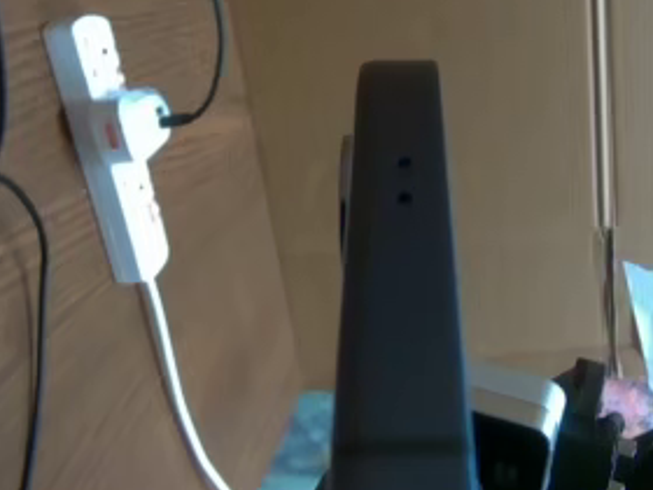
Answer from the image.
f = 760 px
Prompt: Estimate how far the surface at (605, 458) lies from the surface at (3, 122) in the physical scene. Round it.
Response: 43 cm

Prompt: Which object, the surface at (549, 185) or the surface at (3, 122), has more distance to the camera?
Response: the surface at (549, 185)

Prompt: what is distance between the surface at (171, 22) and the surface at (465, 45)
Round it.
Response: 35 cm

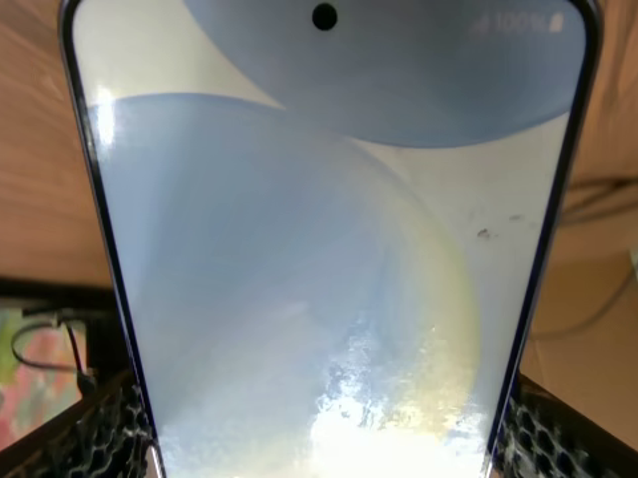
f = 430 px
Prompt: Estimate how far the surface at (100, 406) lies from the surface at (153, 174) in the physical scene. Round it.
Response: 4 cm

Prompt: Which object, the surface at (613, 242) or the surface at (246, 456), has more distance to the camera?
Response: the surface at (613, 242)

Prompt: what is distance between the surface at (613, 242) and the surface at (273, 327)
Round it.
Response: 79 cm

